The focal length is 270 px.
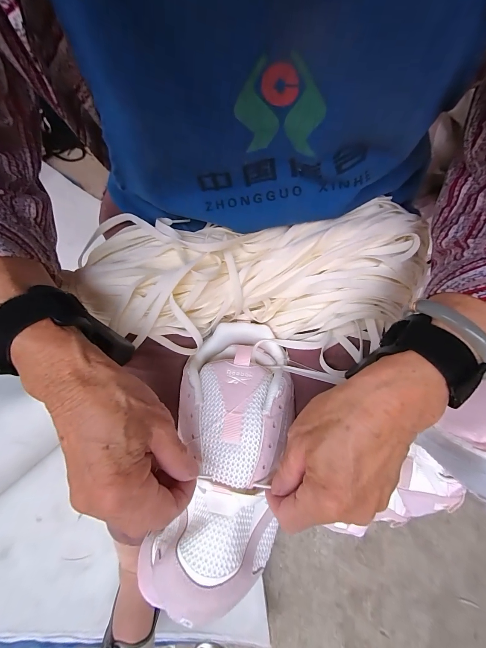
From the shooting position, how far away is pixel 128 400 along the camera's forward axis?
0.168 m

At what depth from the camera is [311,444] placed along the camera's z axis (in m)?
0.171

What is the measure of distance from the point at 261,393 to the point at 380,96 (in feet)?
0.760

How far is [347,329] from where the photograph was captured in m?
0.264

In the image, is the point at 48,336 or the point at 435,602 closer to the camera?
the point at 48,336

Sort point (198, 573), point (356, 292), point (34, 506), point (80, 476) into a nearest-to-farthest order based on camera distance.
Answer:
point (80, 476), point (198, 573), point (356, 292), point (34, 506)

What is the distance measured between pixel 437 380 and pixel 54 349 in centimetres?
22.1

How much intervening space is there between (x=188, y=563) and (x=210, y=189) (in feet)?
1.008

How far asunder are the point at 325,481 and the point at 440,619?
69.3 cm

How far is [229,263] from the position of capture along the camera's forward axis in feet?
0.857

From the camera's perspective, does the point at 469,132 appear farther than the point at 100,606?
No

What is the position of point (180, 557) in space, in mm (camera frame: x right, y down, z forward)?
(-48, 178, 207)

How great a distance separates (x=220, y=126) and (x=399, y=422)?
0.234 metres

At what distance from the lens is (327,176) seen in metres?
0.232

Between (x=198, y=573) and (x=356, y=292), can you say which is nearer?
(x=198, y=573)

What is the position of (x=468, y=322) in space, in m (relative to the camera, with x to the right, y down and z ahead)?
(0.129, -0.001, 0.156)

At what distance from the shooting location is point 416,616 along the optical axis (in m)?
0.533

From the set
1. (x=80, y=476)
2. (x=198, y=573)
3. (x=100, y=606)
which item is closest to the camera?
(x=80, y=476)

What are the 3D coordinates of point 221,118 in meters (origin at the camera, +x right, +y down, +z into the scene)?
(-0.015, -0.148, 0.196)

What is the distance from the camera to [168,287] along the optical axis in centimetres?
24.5

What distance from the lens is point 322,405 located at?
0.598 ft

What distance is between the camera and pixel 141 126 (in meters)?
0.186

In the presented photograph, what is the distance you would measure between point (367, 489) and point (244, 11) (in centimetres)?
28.0
